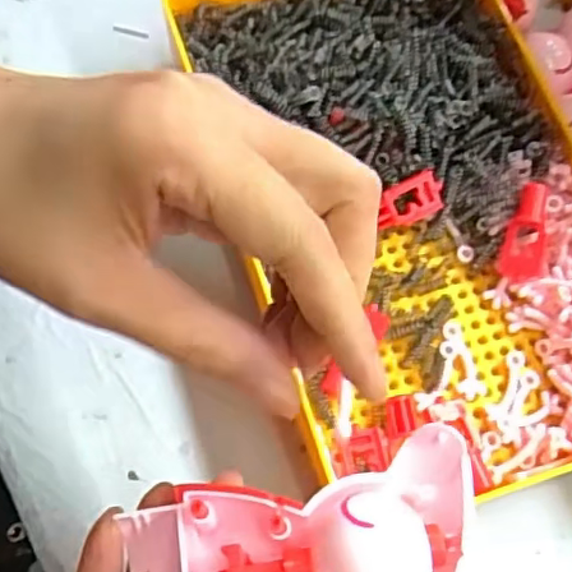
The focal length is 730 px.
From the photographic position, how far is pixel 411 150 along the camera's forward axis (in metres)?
0.31

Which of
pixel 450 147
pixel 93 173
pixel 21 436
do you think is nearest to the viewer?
pixel 93 173

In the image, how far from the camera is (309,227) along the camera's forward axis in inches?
6.77

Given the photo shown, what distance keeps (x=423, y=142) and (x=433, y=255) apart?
0.156 ft

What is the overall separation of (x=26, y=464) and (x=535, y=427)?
19.5 centimetres

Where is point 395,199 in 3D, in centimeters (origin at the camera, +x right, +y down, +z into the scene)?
(4.5, -3.5, 30.6)

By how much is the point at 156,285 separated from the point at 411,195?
0.513 ft

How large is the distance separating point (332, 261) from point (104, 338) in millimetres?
154

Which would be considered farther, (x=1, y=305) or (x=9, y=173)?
(x=1, y=305)

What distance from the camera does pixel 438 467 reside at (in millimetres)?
211

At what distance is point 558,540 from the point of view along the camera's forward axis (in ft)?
0.90

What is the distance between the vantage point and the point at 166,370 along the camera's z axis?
30.0 cm

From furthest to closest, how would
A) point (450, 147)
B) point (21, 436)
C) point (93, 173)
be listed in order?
point (450, 147)
point (21, 436)
point (93, 173)

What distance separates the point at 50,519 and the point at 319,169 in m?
0.17

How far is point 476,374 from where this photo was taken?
0.956ft

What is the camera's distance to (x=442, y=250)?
1.024 feet

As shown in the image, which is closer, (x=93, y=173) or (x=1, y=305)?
(x=93, y=173)

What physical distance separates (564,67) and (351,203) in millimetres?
204

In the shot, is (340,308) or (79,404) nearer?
(340,308)

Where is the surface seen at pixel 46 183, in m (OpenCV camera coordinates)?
(-0.056, -0.024, 0.175)

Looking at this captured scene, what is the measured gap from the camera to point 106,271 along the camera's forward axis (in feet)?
0.59

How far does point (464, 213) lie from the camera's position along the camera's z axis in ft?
1.02

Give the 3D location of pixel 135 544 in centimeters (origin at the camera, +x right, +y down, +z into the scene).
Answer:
(-4.4, 7.6, 21.0)
